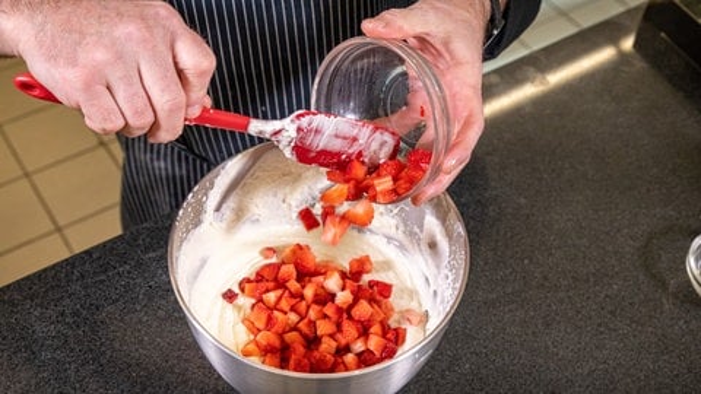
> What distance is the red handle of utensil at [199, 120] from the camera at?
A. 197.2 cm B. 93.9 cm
B
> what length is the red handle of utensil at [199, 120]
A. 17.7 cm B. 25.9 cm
A
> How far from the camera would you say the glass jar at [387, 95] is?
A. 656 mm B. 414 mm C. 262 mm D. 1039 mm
D
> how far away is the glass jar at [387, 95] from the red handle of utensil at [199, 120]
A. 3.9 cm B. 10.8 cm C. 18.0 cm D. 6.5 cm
C
